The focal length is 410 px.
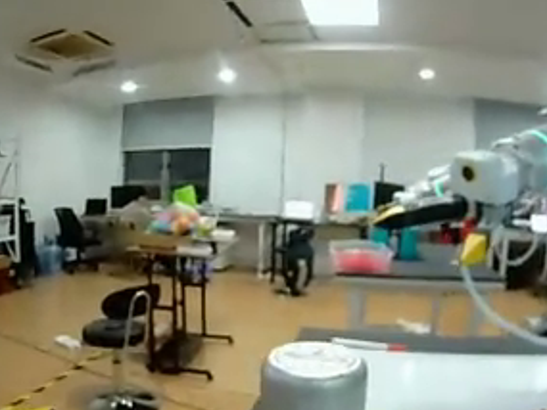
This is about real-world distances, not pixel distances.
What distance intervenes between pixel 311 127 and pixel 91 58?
2.941 metres

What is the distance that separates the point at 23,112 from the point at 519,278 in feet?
21.564

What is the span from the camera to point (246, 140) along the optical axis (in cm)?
553.2

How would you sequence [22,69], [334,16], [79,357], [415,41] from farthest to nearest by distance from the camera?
[22,69]
[415,41]
[334,16]
[79,357]

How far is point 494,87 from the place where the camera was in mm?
4355

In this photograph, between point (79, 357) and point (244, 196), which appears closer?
point (79, 357)

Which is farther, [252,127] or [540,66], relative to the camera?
[252,127]

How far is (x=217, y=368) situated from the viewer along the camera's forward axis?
2387 millimetres

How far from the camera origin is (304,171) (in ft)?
17.689

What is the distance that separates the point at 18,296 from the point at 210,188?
298.1 centimetres

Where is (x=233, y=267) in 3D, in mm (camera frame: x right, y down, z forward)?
(-571, 872, 5659)

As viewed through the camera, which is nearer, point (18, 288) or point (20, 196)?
point (18, 288)

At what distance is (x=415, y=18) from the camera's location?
3.095 meters

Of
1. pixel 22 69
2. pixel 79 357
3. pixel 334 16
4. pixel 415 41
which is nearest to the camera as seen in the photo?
pixel 79 357

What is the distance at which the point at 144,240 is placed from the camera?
225.1 centimetres

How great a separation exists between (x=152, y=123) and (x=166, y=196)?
43.42 inches

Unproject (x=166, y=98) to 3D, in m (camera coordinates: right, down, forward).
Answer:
(-1.579, -1.573, 5.688)

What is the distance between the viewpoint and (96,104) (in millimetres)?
5577

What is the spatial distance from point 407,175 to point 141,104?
3.966 meters

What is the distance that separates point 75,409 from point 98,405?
130 millimetres

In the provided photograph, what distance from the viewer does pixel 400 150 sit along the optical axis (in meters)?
5.121

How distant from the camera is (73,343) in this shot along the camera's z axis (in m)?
2.497

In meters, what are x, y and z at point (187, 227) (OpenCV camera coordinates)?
(-0.486, 0.120, 2.252)
